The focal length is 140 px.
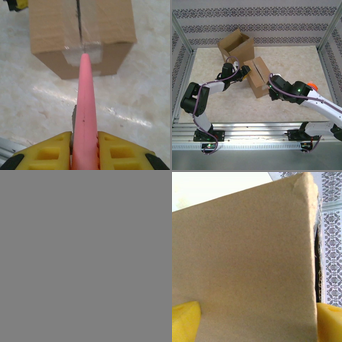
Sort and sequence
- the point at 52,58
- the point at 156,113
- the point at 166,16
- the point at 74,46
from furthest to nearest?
1. the point at 166,16
2. the point at 156,113
3. the point at 52,58
4. the point at 74,46

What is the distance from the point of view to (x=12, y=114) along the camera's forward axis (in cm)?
33.1

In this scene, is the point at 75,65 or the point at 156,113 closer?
the point at 75,65

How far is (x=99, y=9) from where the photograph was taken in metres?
0.179

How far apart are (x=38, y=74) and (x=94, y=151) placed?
0.994ft

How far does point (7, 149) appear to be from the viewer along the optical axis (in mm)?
316

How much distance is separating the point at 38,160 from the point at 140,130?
296 mm

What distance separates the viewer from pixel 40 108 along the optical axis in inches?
12.95

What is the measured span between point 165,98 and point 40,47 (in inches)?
11.34

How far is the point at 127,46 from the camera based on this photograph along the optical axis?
0.593 feet

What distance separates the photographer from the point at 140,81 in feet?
1.068

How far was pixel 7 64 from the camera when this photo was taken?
352mm

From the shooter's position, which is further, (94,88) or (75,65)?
(94,88)

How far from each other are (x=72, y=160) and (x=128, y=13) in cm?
17.8

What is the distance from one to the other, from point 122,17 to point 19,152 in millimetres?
179

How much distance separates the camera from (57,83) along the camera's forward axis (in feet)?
1.103

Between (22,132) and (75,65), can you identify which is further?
(22,132)

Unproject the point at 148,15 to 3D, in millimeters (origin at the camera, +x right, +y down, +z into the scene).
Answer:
(160, -173, 350)

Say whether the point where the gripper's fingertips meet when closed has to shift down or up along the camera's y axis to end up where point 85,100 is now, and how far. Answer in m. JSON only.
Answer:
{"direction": "up", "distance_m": 0.026}

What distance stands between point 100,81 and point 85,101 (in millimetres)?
243

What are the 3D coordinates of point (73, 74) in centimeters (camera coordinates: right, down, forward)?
(-2.4, -2.3, 29.3)

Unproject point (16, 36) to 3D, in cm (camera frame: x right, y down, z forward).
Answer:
(-18.0, -12.8, 36.2)

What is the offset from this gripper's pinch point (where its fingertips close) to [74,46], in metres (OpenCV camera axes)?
(-0.012, -0.084, 0.079)

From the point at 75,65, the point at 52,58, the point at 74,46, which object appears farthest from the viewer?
the point at 75,65

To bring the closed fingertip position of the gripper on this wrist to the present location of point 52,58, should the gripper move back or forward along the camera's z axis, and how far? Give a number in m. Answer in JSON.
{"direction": "forward", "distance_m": 0.102}

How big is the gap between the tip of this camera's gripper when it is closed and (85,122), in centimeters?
1.9

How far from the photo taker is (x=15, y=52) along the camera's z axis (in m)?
0.356
